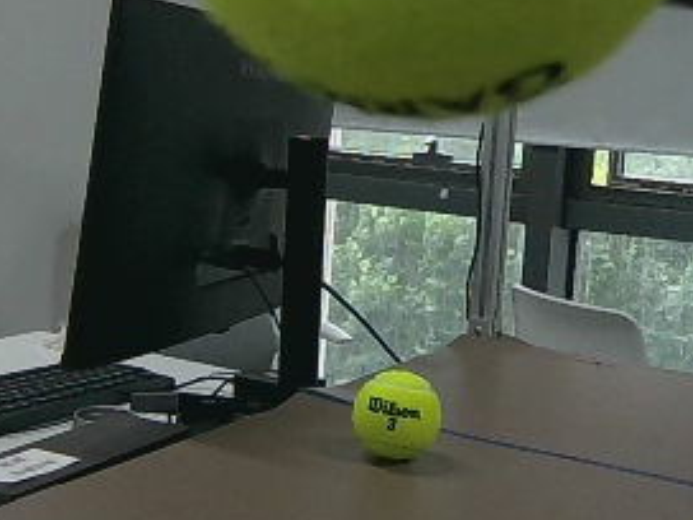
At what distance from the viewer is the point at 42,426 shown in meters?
1.319

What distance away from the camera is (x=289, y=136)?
1306mm

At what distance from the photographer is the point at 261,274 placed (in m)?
1.280

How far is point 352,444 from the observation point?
957mm

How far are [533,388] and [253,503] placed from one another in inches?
17.29

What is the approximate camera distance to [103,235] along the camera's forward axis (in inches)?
39.18

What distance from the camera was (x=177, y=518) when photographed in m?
0.775

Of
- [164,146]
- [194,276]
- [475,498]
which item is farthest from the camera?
[194,276]

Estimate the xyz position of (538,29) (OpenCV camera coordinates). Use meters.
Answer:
(0.020, -0.024, 0.119)

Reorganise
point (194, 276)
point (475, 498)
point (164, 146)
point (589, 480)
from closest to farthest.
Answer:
1. point (475, 498)
2. point (589, 480)
3. point (164, 146)
4. point (194, 276)

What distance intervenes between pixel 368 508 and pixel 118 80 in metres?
0.404

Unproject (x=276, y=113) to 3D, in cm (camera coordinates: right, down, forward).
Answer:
(-7.5, -15.7, 126.9)

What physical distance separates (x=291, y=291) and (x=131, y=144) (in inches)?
10.65

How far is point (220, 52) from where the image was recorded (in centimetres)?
113.0

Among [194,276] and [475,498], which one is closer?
[475,498]

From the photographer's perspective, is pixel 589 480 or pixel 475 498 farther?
pixel 589 480

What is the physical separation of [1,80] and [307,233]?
1.388 meters

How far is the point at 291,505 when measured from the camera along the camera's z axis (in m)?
0.813

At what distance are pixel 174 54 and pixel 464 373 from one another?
43.8 cm

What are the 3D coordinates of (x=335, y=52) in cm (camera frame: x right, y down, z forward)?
(-0.1, -2.2, 12.7)

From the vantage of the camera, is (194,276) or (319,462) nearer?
(319,462)

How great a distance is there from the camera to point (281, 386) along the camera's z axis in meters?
1.217
